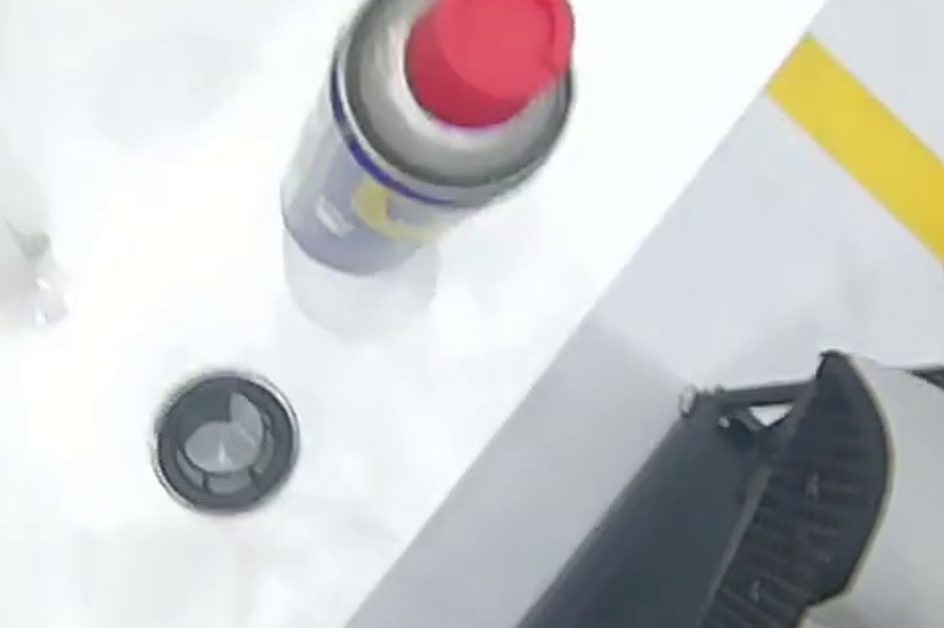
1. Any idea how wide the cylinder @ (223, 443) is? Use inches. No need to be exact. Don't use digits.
two inches
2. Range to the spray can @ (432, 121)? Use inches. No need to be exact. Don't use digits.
nine inches
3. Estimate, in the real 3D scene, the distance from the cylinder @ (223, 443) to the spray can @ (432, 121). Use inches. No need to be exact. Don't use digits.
seven inches
